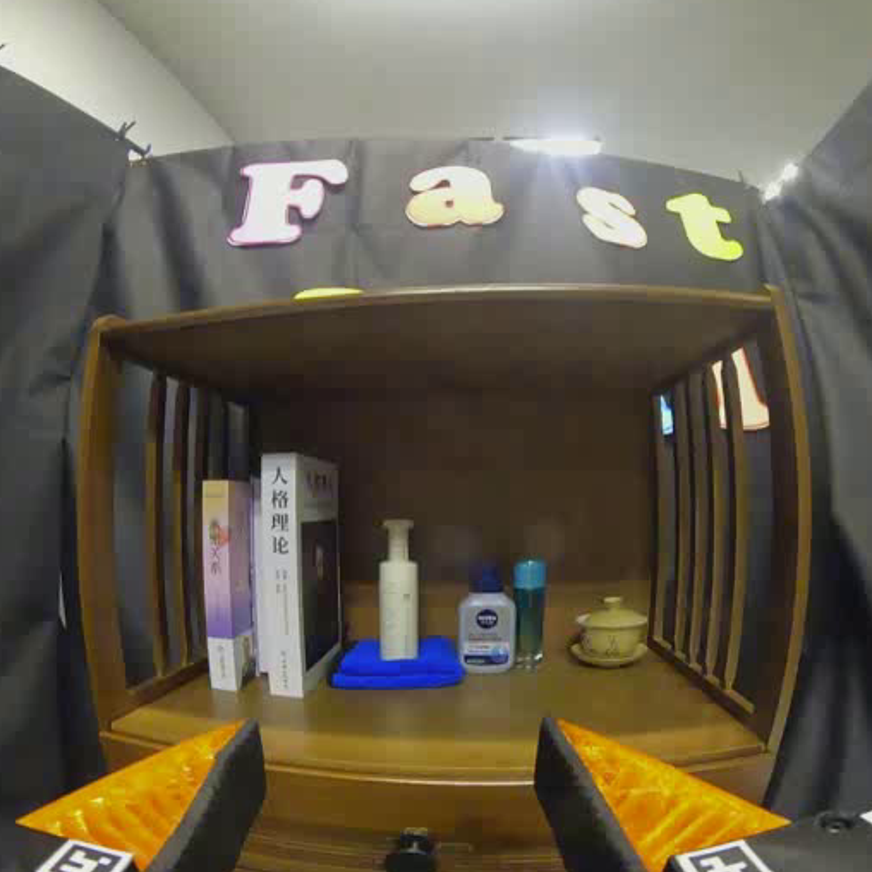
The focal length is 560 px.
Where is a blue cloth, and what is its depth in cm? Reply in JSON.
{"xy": [435, 670], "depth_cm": 54.9}
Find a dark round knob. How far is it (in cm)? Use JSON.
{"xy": [411, 864], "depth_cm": 32.1}
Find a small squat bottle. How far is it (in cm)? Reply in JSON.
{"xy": [488, 610], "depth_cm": 58.3}
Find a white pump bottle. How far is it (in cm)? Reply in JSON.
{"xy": [395, 575], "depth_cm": 61.0}
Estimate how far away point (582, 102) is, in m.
1.939
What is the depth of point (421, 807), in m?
0.354
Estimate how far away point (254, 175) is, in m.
1.204
